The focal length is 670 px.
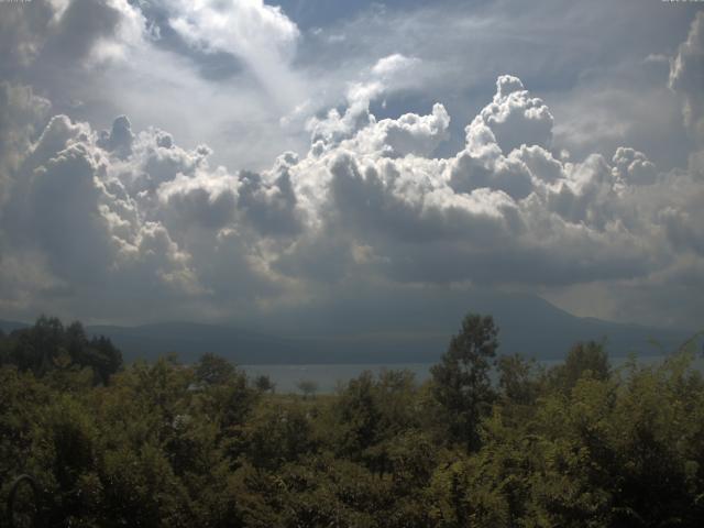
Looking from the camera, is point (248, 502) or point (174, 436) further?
point (174, 436)

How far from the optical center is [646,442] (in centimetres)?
1146

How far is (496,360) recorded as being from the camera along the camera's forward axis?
4256cm

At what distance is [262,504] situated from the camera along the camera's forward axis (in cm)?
1405

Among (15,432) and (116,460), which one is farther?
(15,432)

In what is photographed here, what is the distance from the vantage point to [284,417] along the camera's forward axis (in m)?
22.9

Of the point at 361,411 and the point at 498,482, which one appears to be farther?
the point at 361,411

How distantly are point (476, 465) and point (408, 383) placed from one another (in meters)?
25.6

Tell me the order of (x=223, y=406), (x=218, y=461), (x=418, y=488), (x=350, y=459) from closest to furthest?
(x=418, y=488), (x=218, y=461), (x=350, y=459), (x=223, y=406)

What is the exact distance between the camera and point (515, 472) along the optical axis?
13.4 meters

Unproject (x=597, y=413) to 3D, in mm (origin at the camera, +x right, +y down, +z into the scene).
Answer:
(4445, 2695, 12109)

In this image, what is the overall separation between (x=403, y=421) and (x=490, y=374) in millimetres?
14936

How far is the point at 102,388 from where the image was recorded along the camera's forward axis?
3703 cm

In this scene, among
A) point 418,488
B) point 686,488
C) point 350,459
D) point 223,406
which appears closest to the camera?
point 686,488

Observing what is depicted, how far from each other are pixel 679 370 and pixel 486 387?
94.6ft

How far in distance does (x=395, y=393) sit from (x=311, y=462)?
17503 millimetres

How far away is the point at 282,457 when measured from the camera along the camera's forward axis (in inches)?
838

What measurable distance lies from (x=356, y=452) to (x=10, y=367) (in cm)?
1994

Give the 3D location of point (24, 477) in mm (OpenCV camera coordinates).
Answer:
(-5199, 3399, 10641)

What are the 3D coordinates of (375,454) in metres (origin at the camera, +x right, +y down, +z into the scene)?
(0.79, 6.34, 22.25)

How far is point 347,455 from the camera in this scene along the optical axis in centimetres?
2309

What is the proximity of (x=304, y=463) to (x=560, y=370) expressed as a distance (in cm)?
3283

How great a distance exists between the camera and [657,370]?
518 inches
